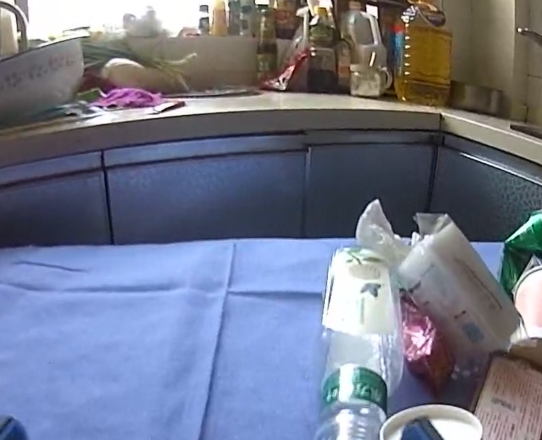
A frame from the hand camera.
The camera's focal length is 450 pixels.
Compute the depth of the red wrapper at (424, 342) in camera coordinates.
I'd estimate 30 cm.
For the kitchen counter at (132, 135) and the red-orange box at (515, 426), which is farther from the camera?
The kitchen counter, it's more distant.
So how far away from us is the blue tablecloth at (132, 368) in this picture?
Maybe 31 cm.
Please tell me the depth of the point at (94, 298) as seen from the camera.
I'd say 40 cm.
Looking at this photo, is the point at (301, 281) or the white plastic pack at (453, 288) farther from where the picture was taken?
It's the point at (301, 281).
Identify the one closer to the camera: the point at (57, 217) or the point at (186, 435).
The point at (186, 435) is closer to the camera.
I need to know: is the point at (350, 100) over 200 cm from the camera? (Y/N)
N
